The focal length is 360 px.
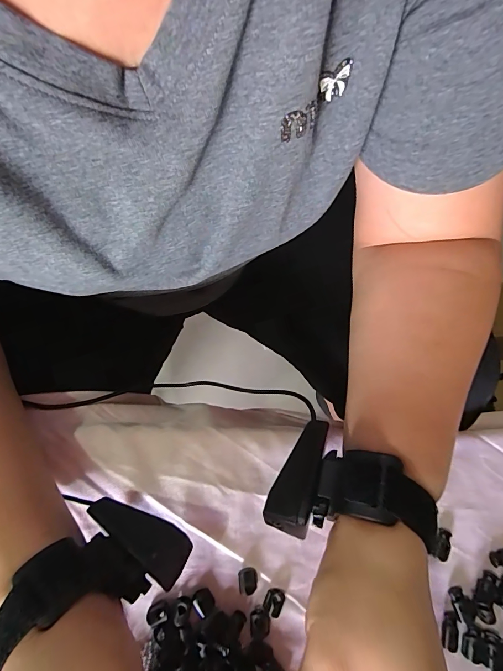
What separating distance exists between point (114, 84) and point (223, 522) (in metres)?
0.28

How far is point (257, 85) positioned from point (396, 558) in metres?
0.24

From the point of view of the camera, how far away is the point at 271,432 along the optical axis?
11.64 inches

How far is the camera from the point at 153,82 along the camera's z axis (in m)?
0.17

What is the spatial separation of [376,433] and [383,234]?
14.5 centimetres

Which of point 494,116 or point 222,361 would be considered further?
point 222,361

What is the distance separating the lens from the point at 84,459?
0.28 metres

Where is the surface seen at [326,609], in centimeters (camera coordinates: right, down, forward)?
(3.4, 12.6, 16.6)

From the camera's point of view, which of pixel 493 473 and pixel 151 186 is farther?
pixel 493 473

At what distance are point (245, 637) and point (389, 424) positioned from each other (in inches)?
7.12

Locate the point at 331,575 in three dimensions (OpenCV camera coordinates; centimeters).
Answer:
(3.9, 11.7, 17.6)

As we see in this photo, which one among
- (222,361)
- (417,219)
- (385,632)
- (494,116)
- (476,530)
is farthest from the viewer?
(222,361)

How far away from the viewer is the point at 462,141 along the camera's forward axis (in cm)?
19.7

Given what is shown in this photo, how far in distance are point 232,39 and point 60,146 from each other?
91 mm

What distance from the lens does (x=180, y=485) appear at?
10.87 inches

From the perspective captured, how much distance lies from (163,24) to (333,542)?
0.838 feet

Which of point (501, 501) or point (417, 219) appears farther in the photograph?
point (501, 501)

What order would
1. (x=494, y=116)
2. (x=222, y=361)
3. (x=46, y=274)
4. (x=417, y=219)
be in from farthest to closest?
(x=222, y=361) → (x=417, y=219) → (x=46, y=274) → (x=494, y=116)

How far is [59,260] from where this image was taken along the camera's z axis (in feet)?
0.68

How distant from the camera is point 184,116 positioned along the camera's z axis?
17.5cm

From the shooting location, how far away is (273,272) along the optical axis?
0.46 meters

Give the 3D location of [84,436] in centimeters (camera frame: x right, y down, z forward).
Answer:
(-13.3, 8.0, 28.8)

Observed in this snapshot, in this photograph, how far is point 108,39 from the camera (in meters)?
0.15
